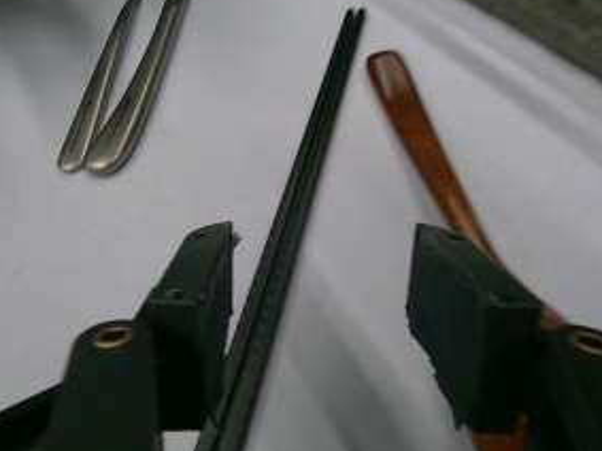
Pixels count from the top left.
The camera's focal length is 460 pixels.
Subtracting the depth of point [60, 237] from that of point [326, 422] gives -4.5 cm.
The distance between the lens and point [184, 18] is 24.2 cm.
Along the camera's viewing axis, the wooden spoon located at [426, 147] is 16.9 cm out.
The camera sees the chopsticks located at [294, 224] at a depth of 16.6 cm.
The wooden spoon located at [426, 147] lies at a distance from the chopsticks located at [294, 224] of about 5.5 cm.
